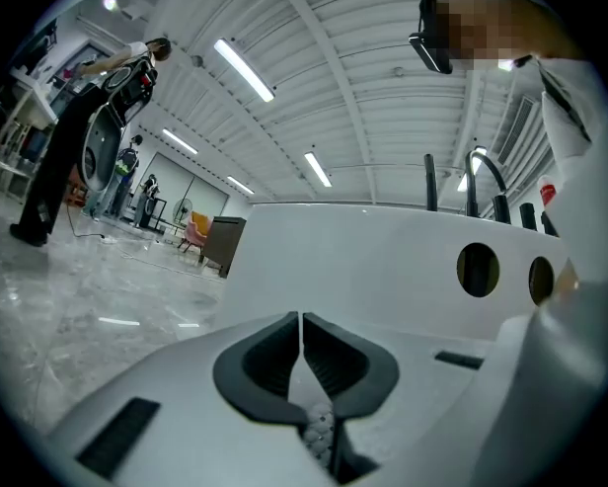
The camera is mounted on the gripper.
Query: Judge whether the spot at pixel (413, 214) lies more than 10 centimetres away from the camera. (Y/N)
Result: Y.
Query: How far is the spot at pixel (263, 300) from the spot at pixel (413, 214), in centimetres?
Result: 46.0 centimetres.
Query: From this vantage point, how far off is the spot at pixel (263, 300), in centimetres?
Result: 42.5 centimetres.
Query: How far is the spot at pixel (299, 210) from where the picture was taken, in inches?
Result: 17.5 inches.
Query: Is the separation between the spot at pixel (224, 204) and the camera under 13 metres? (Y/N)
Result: Y.
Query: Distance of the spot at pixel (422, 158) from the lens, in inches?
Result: 88.5 inches.
